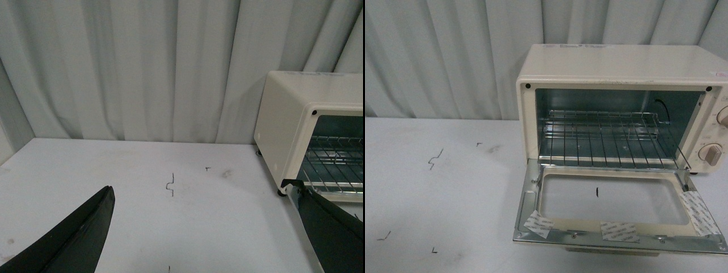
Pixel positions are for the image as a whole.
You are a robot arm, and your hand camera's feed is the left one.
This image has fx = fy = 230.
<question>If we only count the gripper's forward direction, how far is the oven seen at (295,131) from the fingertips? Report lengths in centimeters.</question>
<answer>25.1 centimeters</answer>
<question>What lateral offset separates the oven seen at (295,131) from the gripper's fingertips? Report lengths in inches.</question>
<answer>7.1 inches to the right</answer>
